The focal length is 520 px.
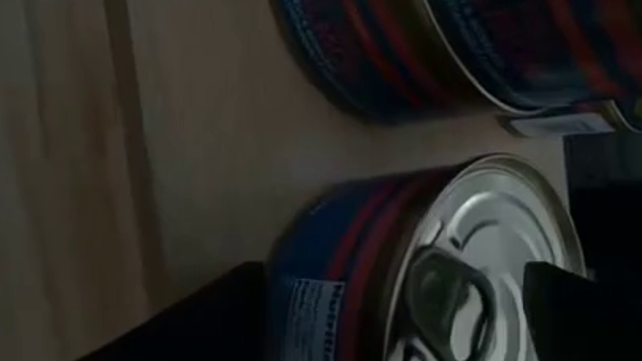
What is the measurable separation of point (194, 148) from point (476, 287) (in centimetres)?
6.6

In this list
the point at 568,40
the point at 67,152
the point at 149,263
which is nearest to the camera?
the point at 568,40

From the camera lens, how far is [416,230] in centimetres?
9.9

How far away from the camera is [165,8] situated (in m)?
0.106

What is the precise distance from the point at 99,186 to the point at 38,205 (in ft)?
0.084

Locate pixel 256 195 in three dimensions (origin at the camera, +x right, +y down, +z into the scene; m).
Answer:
(-0.015, 0.003, 0.118)

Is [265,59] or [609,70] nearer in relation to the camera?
[609,70]

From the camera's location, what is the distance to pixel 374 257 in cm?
10.0

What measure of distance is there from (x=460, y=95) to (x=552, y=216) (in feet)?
0.158

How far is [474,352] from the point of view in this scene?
0.350 feet

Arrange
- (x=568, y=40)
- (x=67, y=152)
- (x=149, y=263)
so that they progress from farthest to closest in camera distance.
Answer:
(x=67, y=152), (x=149, y=263), (x=568, y=40)

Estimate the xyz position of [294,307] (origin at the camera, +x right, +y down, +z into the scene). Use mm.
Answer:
(-5, 26, 106)

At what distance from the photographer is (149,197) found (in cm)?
10.3

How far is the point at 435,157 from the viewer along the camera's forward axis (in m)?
0.160

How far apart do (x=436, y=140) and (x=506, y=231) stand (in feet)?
0.160

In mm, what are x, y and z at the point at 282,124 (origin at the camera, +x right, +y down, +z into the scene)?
(-9, -13, 123)

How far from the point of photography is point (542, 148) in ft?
0.688

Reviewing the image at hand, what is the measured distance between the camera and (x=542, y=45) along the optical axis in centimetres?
8.7

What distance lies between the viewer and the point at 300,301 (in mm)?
106

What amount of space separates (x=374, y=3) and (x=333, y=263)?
5.2 centimetres

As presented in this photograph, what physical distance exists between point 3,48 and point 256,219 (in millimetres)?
162

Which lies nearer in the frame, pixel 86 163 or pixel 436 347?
pixel 436 347

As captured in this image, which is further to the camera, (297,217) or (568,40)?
(297,217)
